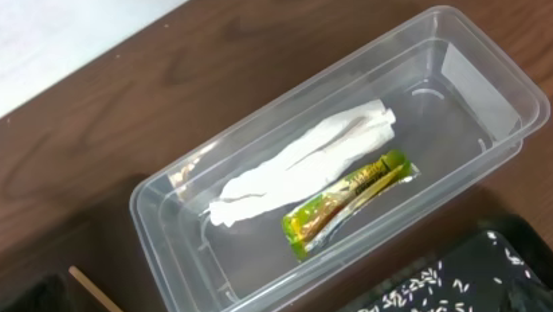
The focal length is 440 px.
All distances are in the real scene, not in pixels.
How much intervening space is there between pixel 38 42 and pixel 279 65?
27.9cm

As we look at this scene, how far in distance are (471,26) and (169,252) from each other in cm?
30.4

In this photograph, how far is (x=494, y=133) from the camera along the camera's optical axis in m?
0.396

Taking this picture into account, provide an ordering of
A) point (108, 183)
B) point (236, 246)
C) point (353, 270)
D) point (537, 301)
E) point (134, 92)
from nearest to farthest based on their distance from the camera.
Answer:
point (537, 301) < point (353, 270) < point (236, 246) < point (108, 183) < point (134, 92)

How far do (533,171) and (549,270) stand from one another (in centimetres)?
9.0

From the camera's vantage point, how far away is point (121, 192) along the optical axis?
1.581ft

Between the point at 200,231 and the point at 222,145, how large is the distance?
10.7cm

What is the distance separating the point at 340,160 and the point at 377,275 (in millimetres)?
110

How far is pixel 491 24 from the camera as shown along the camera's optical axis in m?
0.457

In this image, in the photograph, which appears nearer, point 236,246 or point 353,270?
point 353,270

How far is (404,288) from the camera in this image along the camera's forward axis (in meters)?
0.383

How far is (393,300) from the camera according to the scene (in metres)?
0.382

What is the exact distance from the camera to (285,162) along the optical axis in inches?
16.52

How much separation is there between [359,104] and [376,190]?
9.2 cm

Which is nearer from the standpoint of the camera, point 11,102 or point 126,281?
point 126,281

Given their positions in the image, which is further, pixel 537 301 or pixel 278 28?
pixel 278 28

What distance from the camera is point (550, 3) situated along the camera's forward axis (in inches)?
17.76

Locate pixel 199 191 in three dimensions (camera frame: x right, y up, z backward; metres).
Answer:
(-0.073, -0.033, -0.413)

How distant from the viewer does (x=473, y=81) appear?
38.3 cm

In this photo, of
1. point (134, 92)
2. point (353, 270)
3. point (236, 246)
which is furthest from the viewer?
point (134, 92)

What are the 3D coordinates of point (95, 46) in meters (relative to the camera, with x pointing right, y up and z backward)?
(-0.225, 0.137, -0.542)

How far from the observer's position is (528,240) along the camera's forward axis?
1.227ft

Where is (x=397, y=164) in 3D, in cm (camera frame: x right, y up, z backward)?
(11.1, -0.8, -39.9)
